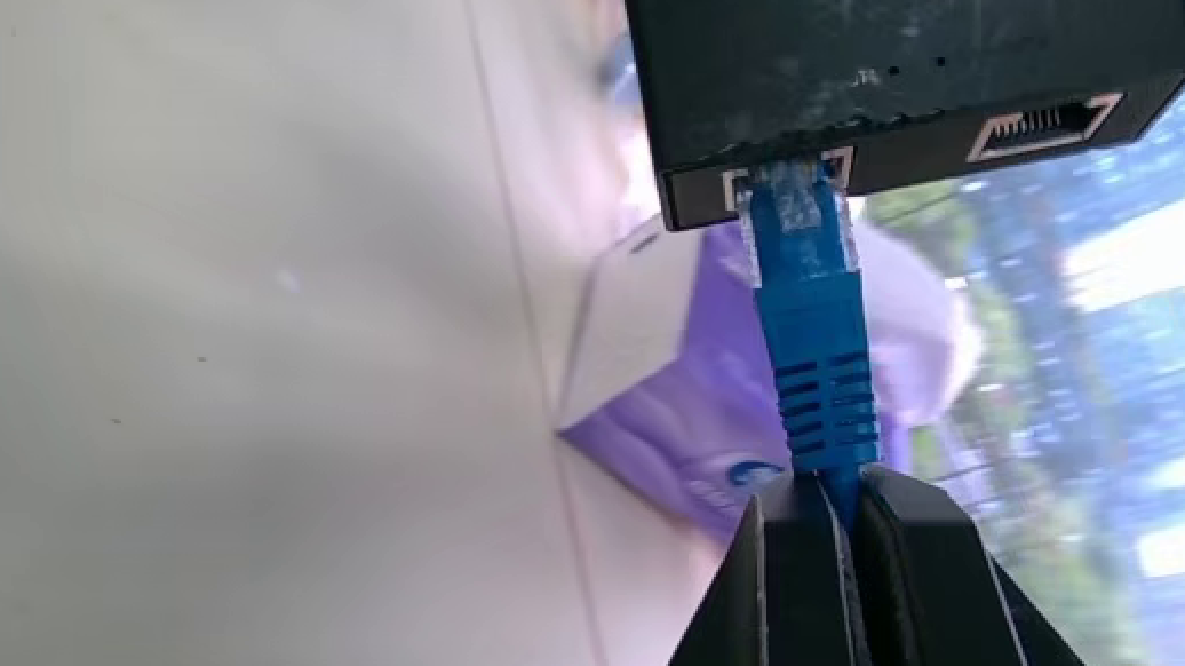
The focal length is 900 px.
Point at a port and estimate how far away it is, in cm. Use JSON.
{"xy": [1067, 124], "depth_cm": 9.1}
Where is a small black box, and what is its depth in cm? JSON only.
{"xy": [934, 33], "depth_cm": 8.6}
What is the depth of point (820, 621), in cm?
6.9
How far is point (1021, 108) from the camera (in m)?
0.09
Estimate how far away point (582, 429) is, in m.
0.35
